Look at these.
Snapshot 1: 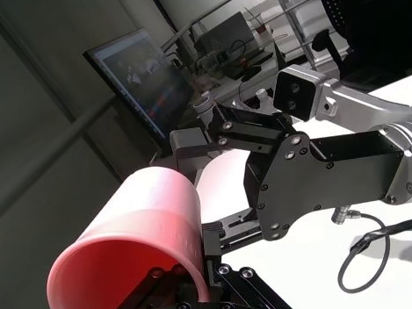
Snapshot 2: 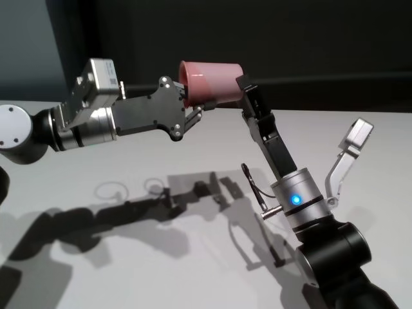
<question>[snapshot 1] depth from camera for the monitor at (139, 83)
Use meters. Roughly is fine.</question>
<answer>1.12</answer>
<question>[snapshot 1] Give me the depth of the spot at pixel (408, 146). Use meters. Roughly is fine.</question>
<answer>0.23</answer>
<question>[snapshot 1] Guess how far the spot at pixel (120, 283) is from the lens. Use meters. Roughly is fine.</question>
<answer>0.18</answer>
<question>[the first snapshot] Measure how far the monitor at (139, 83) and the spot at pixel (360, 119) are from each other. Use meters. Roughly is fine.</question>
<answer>0.92</answer>
